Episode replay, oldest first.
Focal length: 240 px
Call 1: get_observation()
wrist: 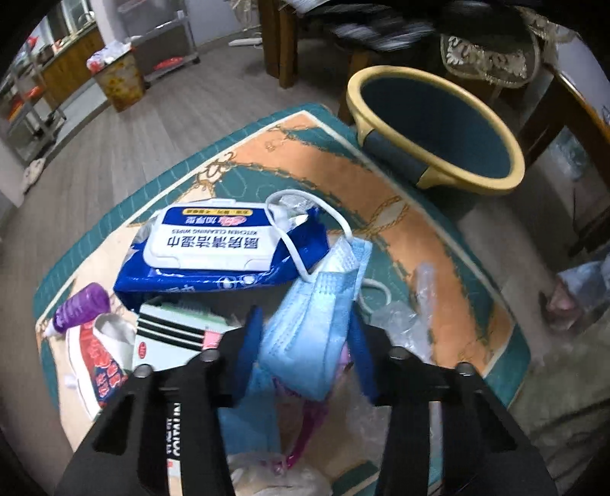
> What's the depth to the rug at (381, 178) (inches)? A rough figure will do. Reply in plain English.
I'd estimate 8 in.
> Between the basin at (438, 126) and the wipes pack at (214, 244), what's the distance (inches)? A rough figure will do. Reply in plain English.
It comes to 17 in.
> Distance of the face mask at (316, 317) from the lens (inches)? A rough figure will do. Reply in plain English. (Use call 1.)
About 4 in from the camera.
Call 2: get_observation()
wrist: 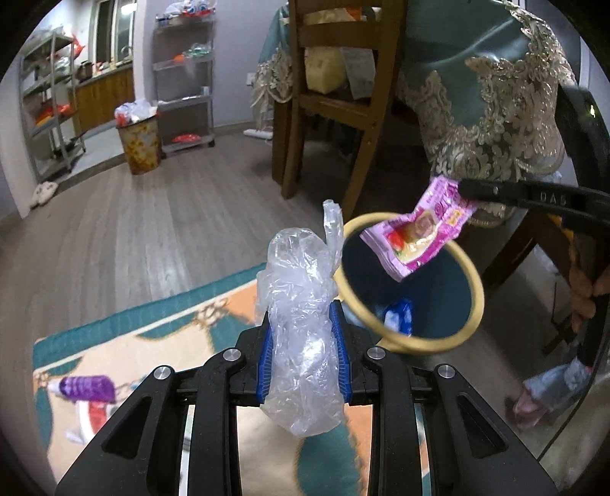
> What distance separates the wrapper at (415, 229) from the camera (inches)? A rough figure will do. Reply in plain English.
I'd estimate 7 in.
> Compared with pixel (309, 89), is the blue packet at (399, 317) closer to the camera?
yes
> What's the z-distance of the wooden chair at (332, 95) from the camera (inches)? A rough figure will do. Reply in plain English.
Its depth is about 21 in.
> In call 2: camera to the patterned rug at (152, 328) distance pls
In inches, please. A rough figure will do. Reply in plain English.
9 in from the camera.
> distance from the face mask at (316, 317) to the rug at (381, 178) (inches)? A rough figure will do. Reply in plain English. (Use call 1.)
They're about 6 in apart.
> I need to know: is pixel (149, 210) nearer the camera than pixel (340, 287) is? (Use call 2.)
no
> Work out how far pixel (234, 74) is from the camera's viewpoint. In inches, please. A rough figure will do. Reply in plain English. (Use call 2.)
44 in.
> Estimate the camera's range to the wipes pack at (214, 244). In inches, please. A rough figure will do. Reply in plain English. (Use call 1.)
About 5 in.
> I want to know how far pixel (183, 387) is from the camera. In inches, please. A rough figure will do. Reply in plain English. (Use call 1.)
2 in from the camera.
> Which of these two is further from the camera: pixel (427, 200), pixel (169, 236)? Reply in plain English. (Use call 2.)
The more distant is pixel (169, 236).
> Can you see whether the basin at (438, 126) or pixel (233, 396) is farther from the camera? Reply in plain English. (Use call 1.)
The basin at (438, 126) is deeper.
